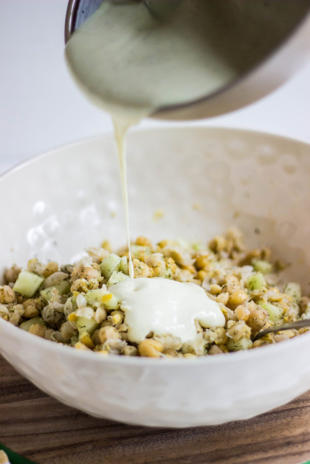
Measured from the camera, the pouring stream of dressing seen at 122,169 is 31cm away.
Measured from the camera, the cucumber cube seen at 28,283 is 33cm away.
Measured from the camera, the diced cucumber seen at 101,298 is 29cm away.
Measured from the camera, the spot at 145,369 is 23cm away.
